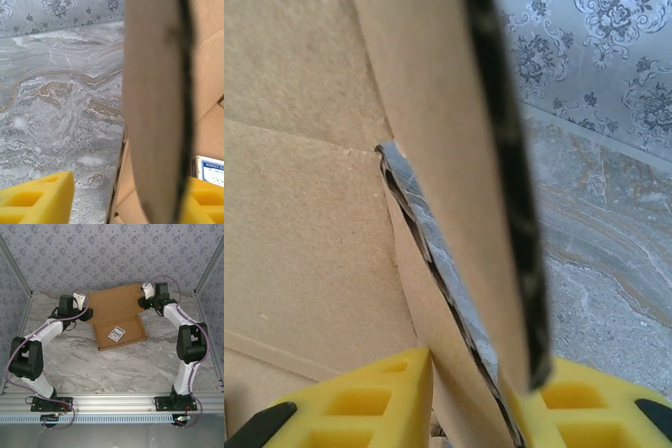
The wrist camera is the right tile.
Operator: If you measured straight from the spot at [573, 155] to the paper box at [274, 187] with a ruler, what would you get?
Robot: I get 10.0 in.
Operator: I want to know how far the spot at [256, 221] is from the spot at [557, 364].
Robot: Around 3.9 in, point to point.
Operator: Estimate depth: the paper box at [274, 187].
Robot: It's 4.0 in away.
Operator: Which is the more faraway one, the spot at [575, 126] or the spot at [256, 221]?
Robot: Looks like the spot at [575, 126].
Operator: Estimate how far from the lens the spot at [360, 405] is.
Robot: That's 2.9 in.
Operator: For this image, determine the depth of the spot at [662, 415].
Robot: That's 2.3 in.
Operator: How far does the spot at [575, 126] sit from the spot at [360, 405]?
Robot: It comes to 11.9 in.
